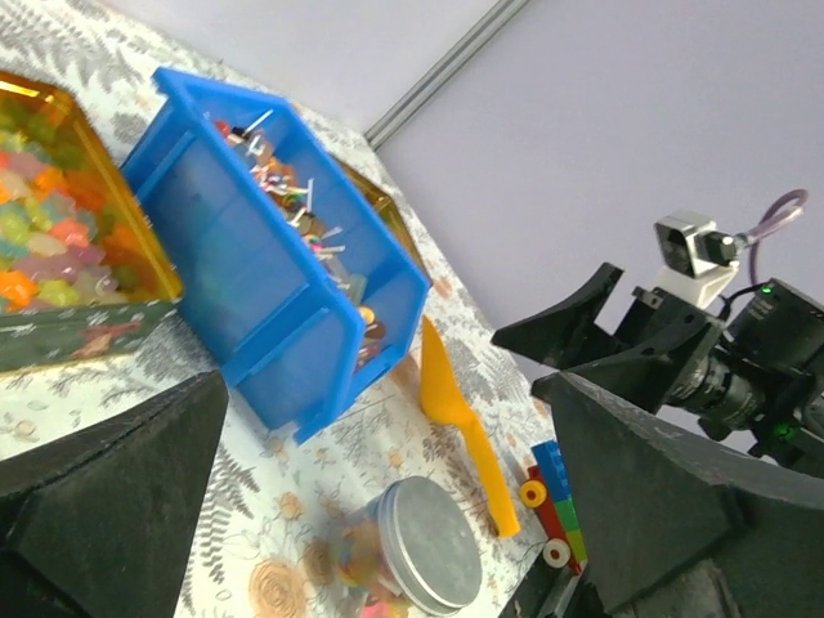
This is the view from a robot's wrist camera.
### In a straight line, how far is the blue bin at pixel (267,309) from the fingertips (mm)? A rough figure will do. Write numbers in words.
two hundred seventeen millimetres

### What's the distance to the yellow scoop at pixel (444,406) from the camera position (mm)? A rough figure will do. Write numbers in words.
five hundred forty-six millimetres

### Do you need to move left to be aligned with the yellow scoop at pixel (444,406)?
no

